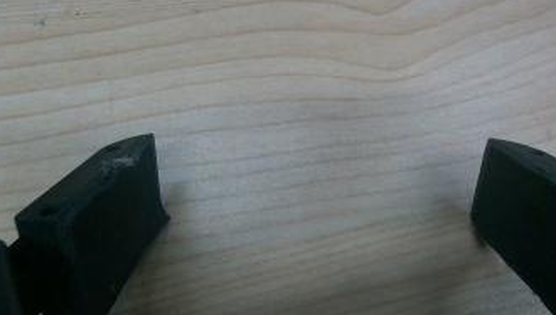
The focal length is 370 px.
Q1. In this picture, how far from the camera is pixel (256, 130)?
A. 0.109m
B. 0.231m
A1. A

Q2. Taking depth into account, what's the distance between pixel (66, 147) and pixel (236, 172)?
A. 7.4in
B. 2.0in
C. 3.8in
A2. B

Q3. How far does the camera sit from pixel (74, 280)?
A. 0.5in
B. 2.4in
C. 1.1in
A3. B

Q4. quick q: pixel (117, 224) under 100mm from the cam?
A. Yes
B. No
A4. A

